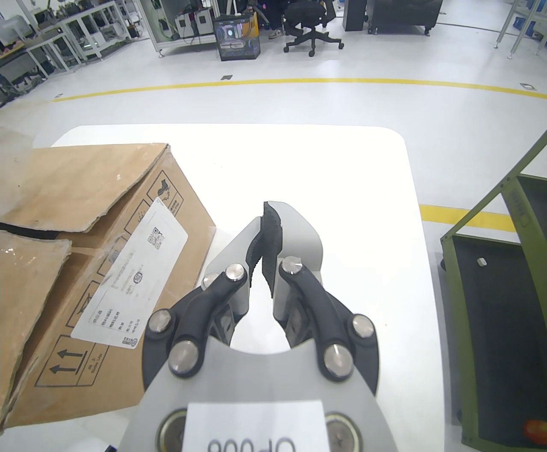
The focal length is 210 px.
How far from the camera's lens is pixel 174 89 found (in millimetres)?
2132

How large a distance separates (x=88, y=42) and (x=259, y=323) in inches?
207.79

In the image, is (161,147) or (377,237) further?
(377,237)

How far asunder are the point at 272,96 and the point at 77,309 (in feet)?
6.655

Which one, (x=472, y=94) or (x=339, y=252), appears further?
(x=472, y=94)

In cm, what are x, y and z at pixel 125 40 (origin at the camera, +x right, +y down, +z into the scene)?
(-262.8, -325.5, 355.7)

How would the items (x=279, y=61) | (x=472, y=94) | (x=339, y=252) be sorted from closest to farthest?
1. (x=339, y=252)
2. (x=472, y=94)
3. (x=279, y=61)

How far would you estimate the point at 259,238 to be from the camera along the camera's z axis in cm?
11.1

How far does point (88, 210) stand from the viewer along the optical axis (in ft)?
0.528

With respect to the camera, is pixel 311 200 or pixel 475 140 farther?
pixel 475 140

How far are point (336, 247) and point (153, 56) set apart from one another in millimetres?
3986

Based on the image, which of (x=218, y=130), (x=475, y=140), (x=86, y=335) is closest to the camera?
(x=86, y=335)

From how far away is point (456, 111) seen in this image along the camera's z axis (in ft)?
4.721

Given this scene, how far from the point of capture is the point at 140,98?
2.135 m

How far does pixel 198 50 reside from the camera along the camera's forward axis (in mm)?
2766

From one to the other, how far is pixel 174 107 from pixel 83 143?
160.4 cm

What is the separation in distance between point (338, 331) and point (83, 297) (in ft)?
0.577

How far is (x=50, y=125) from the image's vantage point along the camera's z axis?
210.3 centimetres

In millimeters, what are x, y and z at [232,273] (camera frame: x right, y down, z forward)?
(-14, 23, 84)

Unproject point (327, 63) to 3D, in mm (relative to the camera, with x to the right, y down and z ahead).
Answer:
(635, -1599, 2096)

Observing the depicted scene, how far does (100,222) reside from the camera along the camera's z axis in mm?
163

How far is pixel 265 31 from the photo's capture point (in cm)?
280.1

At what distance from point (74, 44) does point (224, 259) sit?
5.299 m
